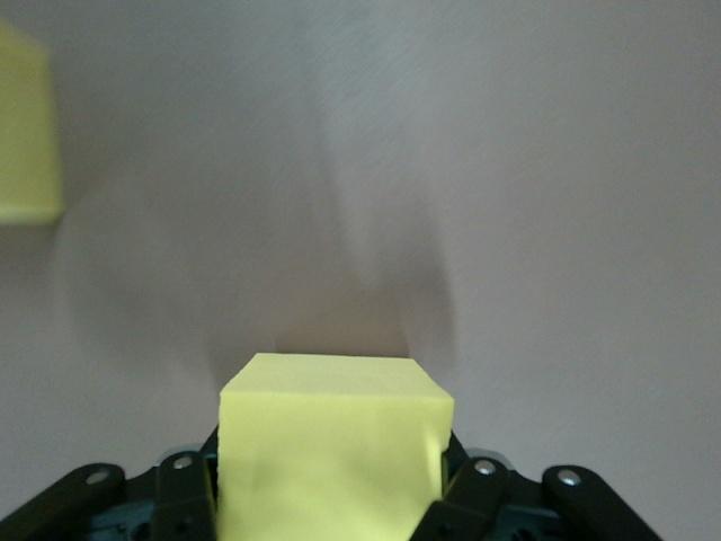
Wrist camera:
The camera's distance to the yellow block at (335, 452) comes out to 11.0cm.
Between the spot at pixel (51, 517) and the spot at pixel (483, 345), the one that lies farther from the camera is the spot at pixel (483, 345).
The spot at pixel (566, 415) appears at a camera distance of 18.3cm.
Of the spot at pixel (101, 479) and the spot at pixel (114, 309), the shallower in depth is the spot at pixel (101, 479).
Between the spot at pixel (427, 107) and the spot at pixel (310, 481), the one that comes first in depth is the spot at pixel (310, 481).
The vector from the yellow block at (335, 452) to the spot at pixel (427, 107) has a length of 13.3cm.
